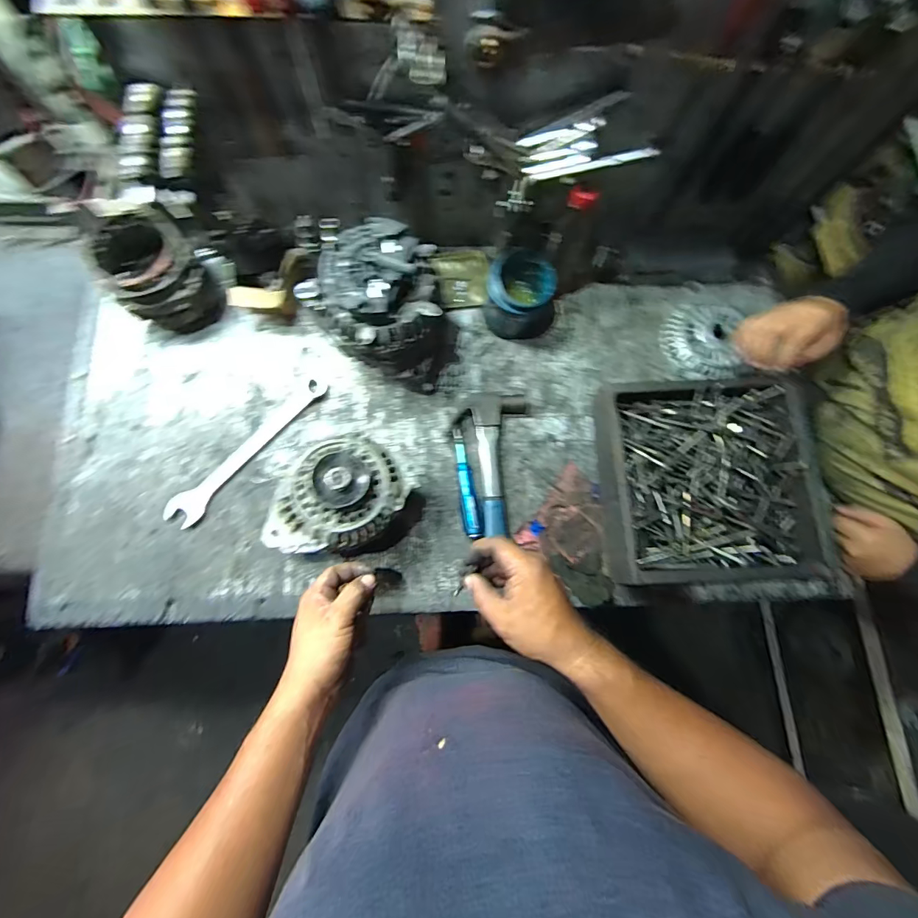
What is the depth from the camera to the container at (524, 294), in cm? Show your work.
Edges: (520, 249), (520, 340)
Real span parallel to the image plane ≈ 13.7 cm
Span in the image = 340 - 249 = 91 px
Focal length ≈ 440 px
Depth = focal length * real span / span in the image = 440 * 13.7 / 91 = 66.2 cm
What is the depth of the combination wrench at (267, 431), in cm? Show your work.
Edges: (170, 520), (311, 379)
Real span parallel to the image plane ≈ 29.2 cm
Span in the image = sqrt((311 - 170)^2 + (520 - 379)^2) = 199 px
Depth = focal length * real span / span in the image = 440 * 29.2 / 199 = 64.6 cm
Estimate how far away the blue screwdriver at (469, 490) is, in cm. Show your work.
Edges: (456, 427), (475, 540)
Real span parallel to the image plane ≈ 16.3 cm
Span in the image = sqrt((475 - 456)^2 + (540 - 427)^2) = 115 px
Depth = focal length * real span / span in the image = 440 * 16.3 / 115 = 62.4 cm
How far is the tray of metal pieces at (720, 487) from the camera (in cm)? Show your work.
Edges: (600, 496), (830, 498)
Real span parallel to the image plane ≈ 30.9 cm
Span in the image = sqrt((830 - 600)^2 + (498 - 496)^2) = 230 px
Depth = focal length * real span / span in the image = 440 * 30.9 / 230 = 59.1 cm
